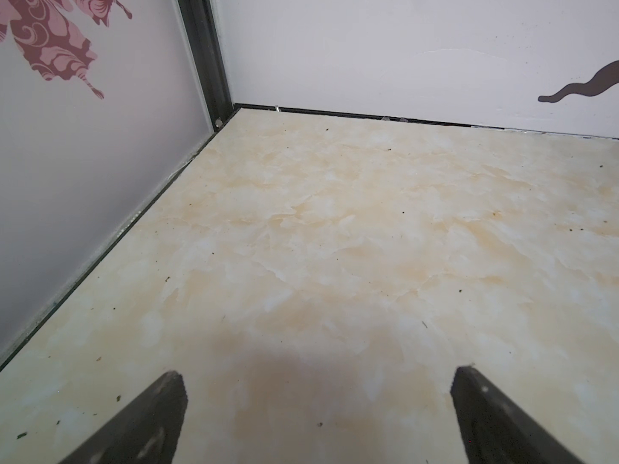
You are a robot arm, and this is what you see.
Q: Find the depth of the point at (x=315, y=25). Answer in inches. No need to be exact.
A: 15
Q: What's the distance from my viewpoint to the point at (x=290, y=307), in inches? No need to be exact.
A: 8
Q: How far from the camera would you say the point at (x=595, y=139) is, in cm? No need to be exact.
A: 35
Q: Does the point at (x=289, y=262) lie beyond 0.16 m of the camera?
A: yes
